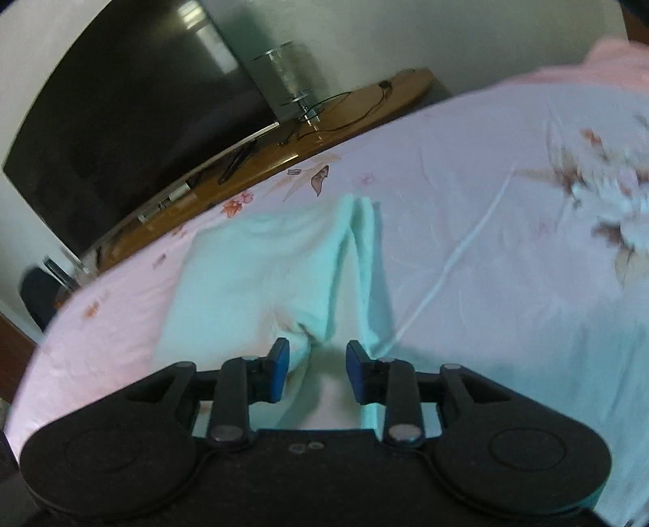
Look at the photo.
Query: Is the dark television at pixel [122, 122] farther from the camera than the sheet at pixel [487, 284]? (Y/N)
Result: Y.
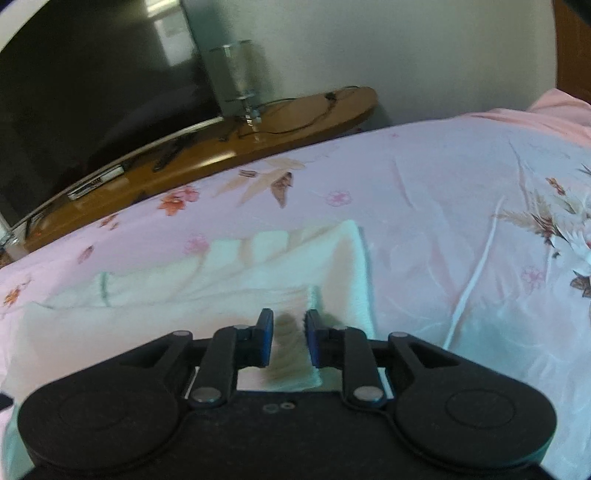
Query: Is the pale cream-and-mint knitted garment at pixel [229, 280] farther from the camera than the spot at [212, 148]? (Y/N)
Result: N.
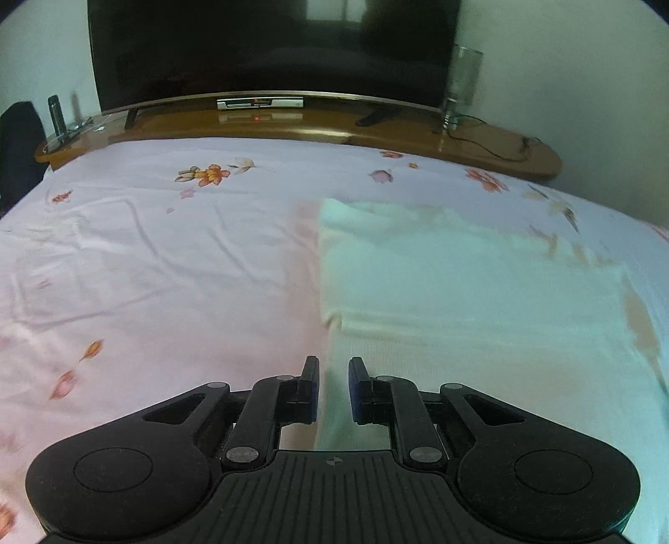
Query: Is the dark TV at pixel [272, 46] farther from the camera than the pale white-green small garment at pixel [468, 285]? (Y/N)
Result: Y.
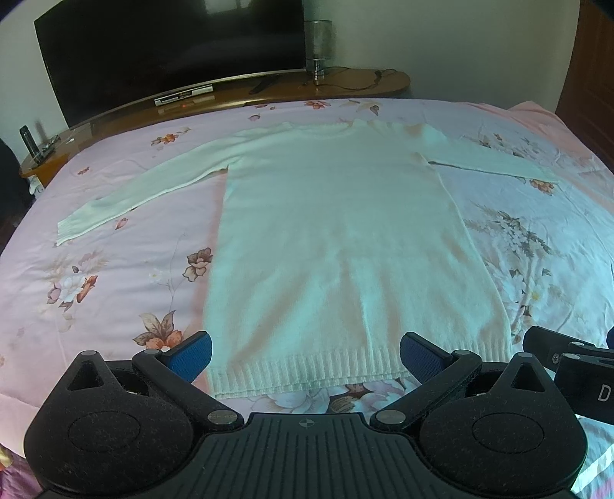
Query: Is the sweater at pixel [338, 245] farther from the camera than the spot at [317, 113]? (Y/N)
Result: N.
